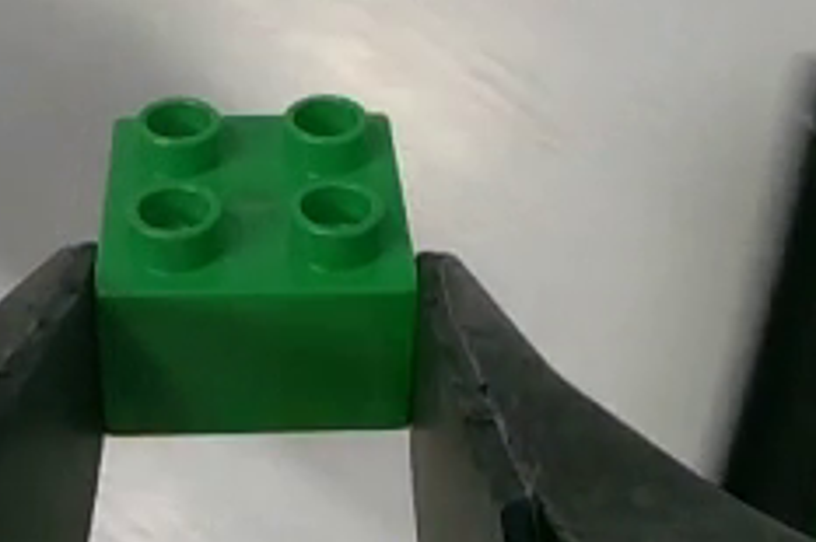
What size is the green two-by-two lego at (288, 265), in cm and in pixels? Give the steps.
Actual size ≈ 3.3 cm
Edges: (96, 265), (415, 265)
Size in pixels = 415 − 96 = 319 px
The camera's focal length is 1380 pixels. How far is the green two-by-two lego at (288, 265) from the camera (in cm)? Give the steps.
Distance = focal length × actual size ÷ size in pixels = 1380 × 3.3 ÷ 319 = 14.3 cm
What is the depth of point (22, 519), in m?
0.10
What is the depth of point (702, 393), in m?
0.32
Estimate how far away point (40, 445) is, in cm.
10.9
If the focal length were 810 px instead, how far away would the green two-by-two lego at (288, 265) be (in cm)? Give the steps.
Distance = focal length × actual size ÷ size in pixels = 810 × 3.3 ÷ 319 = 8.4 cm
